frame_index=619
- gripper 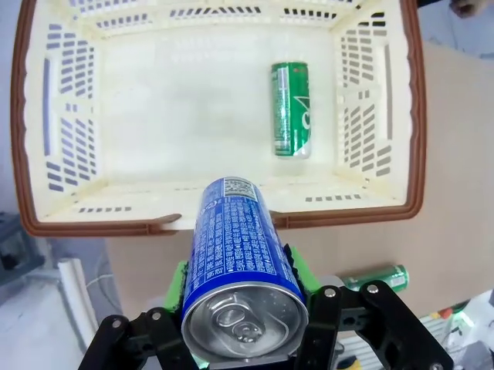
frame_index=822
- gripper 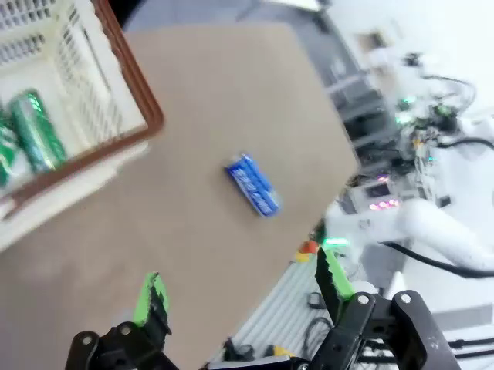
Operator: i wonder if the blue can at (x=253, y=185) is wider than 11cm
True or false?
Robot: false
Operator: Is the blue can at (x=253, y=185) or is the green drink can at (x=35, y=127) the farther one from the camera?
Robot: the blue can
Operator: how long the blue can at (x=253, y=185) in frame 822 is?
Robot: ~13.4cm
